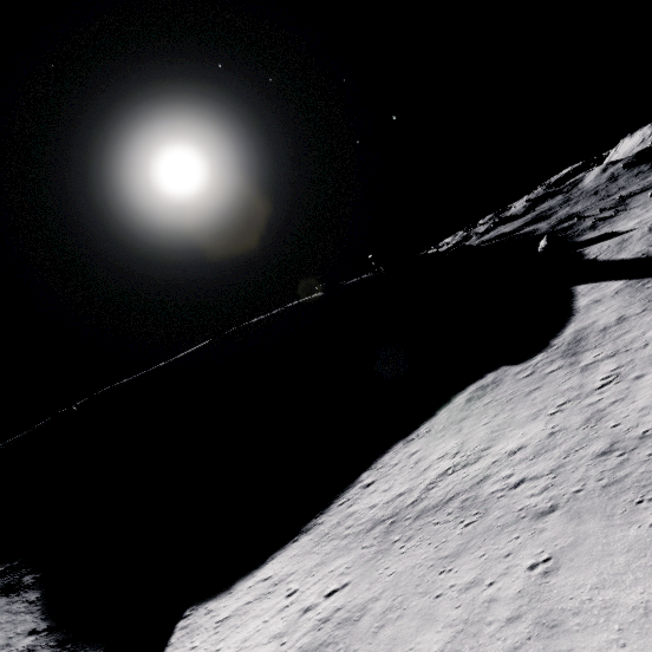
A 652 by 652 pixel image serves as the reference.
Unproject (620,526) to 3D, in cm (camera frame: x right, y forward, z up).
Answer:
(894, 1105, -607)

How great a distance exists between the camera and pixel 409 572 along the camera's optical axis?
15.0 m

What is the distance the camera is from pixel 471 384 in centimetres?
3323

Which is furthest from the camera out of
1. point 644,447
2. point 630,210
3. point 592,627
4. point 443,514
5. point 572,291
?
point 630,210

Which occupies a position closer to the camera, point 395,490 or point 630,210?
point 395,490

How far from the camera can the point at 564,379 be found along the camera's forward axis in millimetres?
24073

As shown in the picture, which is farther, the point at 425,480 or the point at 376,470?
the point at 376,470

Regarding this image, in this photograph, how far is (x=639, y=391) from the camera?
1782 cm

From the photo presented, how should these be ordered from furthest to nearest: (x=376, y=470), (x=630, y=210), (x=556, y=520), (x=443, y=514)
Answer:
(x=630, y=210), (x=376, y=470), (x=443, y=514), (x=556, y=520)

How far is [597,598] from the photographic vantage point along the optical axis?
9421mm

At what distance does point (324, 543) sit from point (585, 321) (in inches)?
1126

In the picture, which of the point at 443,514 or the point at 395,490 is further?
the point at 395,490

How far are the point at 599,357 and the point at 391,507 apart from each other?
669 inches

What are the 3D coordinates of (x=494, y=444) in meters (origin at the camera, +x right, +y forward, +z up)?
(9.55, 20.93, -6.72)

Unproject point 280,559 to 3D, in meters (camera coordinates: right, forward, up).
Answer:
(-2.80, 24.30, -14.79)

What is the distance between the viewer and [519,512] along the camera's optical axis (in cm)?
1439

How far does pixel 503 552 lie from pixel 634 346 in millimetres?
18156

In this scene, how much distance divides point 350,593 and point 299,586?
4.67 metres

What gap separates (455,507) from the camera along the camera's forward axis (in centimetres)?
1743

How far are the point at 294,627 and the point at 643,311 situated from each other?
103 ft

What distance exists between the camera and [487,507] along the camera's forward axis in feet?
52.3

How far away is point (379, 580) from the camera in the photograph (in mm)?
15785

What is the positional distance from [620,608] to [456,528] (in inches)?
290
